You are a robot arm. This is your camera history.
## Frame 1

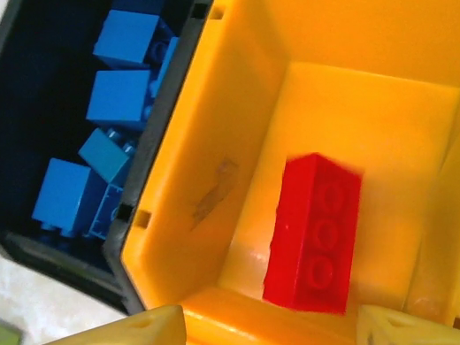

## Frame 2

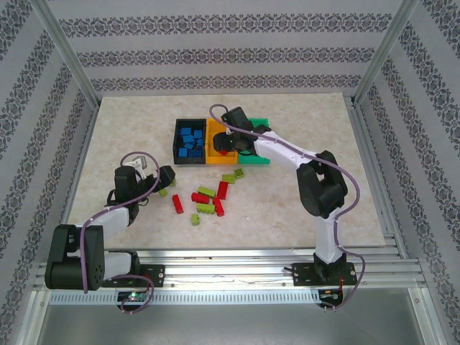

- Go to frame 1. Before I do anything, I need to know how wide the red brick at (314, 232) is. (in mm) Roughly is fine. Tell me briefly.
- 35 mm or so.
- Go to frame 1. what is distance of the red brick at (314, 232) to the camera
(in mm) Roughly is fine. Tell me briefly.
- Around 139 mm.
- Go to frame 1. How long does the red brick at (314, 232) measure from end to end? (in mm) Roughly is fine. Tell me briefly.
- I make the red brick at (314, 232) about 62 mm.
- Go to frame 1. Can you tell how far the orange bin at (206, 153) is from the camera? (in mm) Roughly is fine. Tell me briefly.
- About 152 mm.
